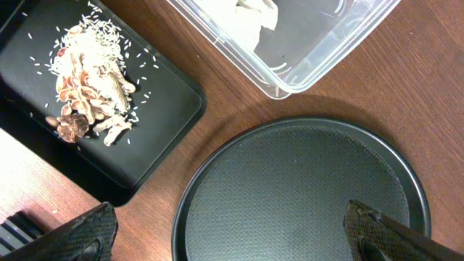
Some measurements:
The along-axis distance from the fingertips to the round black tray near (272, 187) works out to 0.19 metres.
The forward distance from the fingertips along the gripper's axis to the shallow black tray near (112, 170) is 0.19 metres.
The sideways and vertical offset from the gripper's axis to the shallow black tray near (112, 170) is 0.17 metres left and 0.12 metres down.
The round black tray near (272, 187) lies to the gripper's right.
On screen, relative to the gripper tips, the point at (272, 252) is lower.
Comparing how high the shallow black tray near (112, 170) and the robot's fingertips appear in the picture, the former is higher.
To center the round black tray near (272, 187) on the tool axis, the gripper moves 0.06 metres right and 0.15 metres down.
